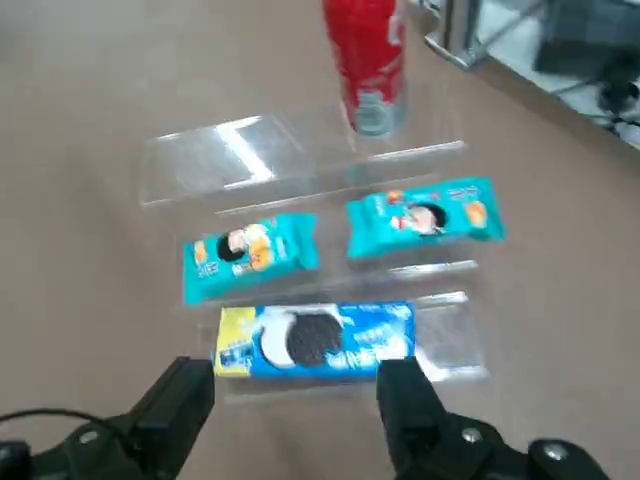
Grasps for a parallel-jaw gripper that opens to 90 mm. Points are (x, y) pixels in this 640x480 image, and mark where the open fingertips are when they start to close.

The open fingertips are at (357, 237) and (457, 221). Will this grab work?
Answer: No

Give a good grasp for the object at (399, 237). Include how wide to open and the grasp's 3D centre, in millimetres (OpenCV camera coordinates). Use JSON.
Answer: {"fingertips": [[416, 184], [419, 275]], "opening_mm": 88, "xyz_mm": [83, -14, 342]}

